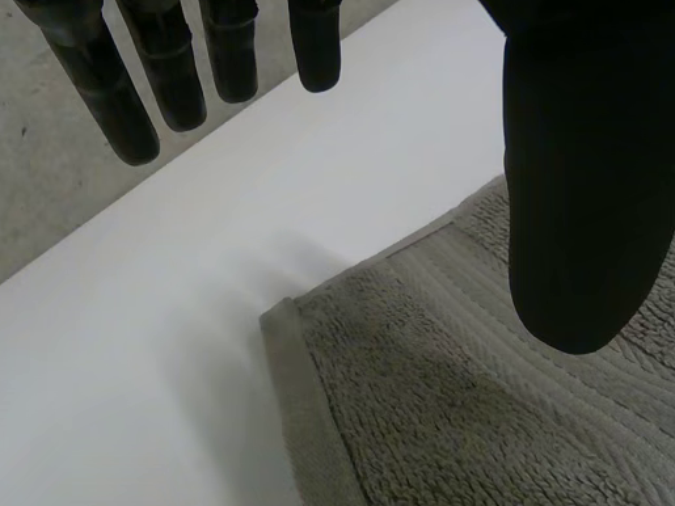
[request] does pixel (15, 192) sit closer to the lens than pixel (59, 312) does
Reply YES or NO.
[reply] NO.
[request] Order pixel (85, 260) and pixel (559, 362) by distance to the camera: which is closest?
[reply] Pixel (559, 362).
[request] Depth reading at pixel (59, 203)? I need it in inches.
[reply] Approximately 19.3 in.
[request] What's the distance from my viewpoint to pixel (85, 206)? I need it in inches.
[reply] Approximately 19.8 in.
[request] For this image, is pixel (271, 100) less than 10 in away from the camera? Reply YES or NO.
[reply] NO.
